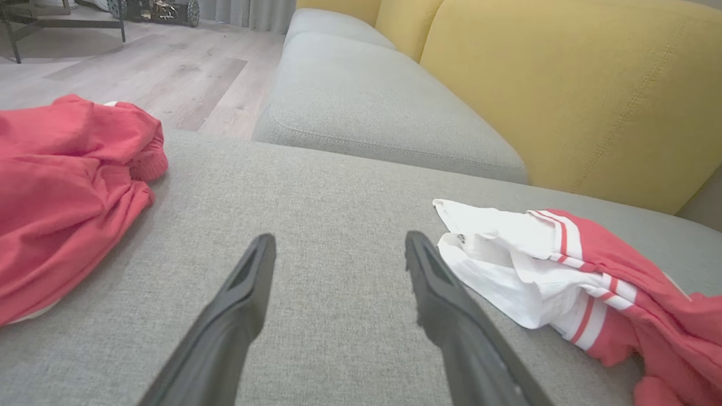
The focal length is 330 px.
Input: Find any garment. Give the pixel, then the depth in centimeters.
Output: 580,275, 23 cm
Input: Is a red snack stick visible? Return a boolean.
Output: false
